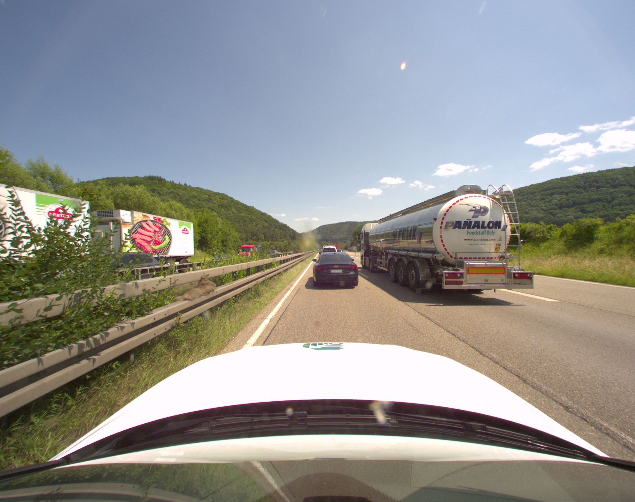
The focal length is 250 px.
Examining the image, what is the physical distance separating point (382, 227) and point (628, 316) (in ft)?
32.0

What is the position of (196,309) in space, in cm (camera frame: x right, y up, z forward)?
(-205, -98, 426)

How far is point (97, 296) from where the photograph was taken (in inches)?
100

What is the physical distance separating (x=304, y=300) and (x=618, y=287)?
1211cm

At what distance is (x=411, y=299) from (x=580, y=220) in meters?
33.1

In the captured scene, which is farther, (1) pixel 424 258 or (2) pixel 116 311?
(1) pixel 424 258

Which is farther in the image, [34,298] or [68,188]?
[68,188]

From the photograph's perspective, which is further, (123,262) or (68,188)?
(68,188)

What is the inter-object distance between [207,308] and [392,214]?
39.0 ft

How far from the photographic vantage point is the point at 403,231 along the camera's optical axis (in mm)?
10220

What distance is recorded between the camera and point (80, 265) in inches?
101

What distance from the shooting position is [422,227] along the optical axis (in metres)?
8.32

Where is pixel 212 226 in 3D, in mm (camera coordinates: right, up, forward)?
(-24046, 5472, 57041)

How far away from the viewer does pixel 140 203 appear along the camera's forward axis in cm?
3360

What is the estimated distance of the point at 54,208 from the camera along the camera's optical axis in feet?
33.1

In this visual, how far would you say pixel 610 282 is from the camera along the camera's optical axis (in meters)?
10.8

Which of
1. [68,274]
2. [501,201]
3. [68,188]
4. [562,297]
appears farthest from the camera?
[68,188]

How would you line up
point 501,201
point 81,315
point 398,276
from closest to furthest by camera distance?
point 81,315
point 501,201
point 398,276

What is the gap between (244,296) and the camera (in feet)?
23.1

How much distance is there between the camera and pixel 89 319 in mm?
2362

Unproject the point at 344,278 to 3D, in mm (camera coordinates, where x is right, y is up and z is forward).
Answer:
(1030, -1006, 9245)

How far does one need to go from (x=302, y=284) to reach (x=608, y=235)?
34399 millimetres

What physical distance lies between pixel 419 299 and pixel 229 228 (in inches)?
2476
